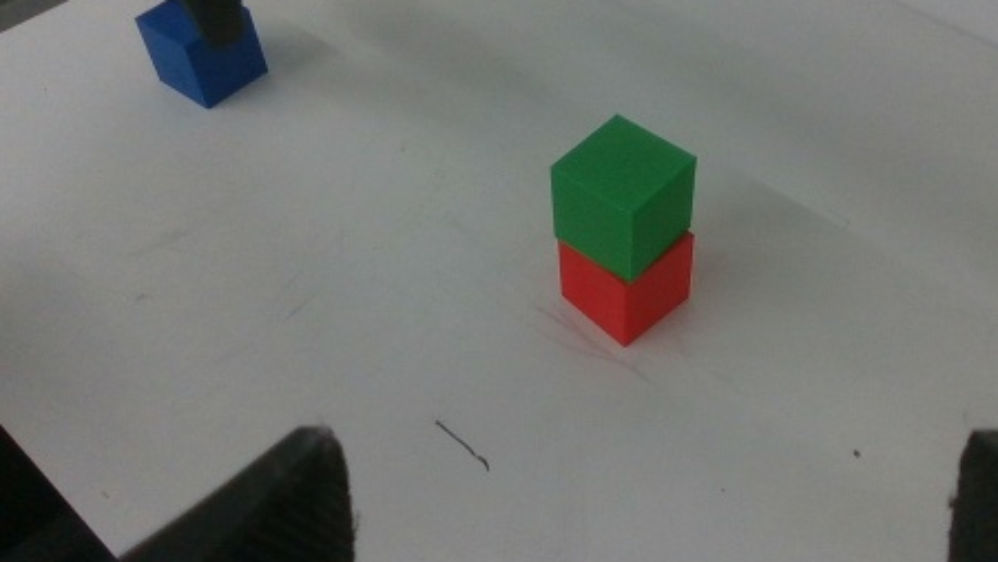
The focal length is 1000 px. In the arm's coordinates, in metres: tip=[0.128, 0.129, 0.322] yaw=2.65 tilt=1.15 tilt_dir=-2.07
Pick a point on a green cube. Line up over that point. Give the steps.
Green cube: pixel (625, 175)
Going straight down, the gripper lands: below the picture
Error right in the picture ≈ 0.006 m
Error up in the picture ≈ 0.282 m
Picture right, in the arm's axes = (cos(yaw), sin(yaw)) = (cos(2.65), sin(2.65)) = (-0.882, 0.472)
Picture up, in the arm's axes = (-sin(yaw), cos(yaw)) = (-0.472, -0.882)
Move = error right · picture right + error up · picture up = 0.006 · (-0.882, 0.472) + 0.282 · (-0.472, -0.882) = (-0.138, -0.246) m
New position = tip + move = (0.128, 0.129) + (-0.138, -0.246) = (-0.010, -0.117) m
Distance to move = √((-0.138)² + (-0.246)²) = 0.282 m
Lined up to begin with (within 0.02 m)? 0.282 ≥ 0.02, so no
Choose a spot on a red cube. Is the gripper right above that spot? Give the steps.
Red cube: pixel (618, 304)
Going straight down, the gripper lands: below the picture
Error right in the picture ≈ 0.004 m
Error up in the picture ≈ 0.271 m
Picture right, in the arm's axes = (cos(yaw), sin(yaw)) = (cos(2.65), sin(2.65)) = (-0.882, 0.472)
Picture up, in the arm's axes = (-sin(yaw), cos(yaw)) = (-0.472, -0.882)
Move = error right · picture right + error up · picture up = 0.004 · (-0.882, 0.472) + 0.271 · (-0.472, -0.882) = (-0.131, -0.237) m
New position = tip + move = (0.128, 0.129) + (-0.131, -0.237) = (-0.003, -0.108) m
Distance to move = √((-0.131)² + (-0.237)²) = 0.271 m
Lined up (within 0.02 m)? 0.271 ≥ 0.02, so no
